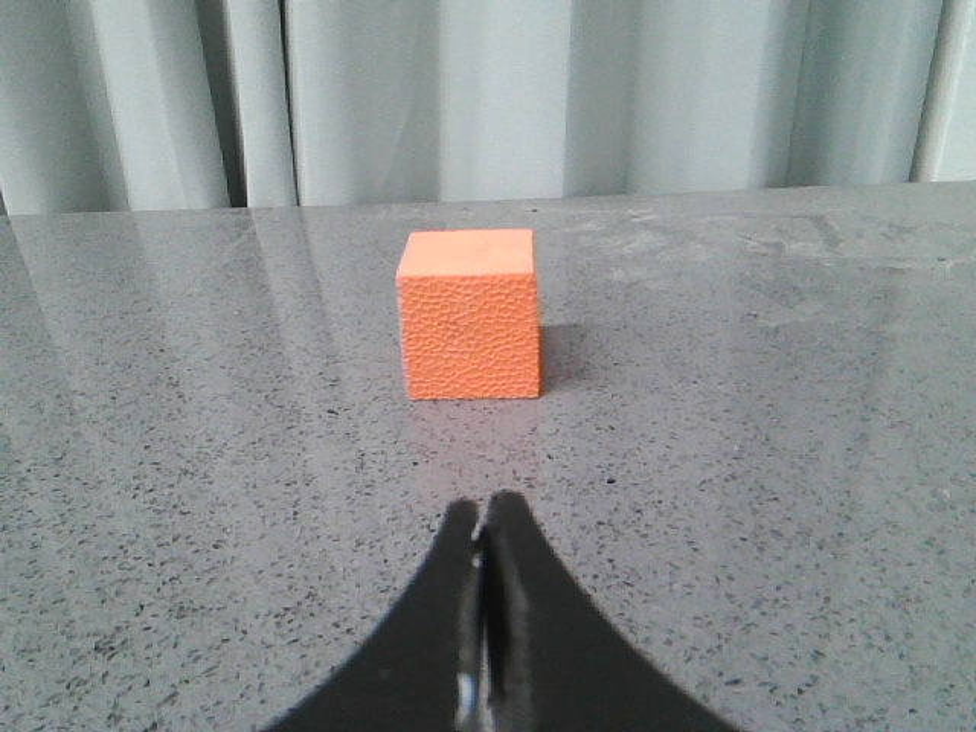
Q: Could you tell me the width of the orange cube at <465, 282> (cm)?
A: About 5.8 centimetres.
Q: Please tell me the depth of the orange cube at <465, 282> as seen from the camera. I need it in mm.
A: Estimated at 308 millimetres.
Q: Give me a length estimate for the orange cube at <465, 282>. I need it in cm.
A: Around 8.1 centimetres long.
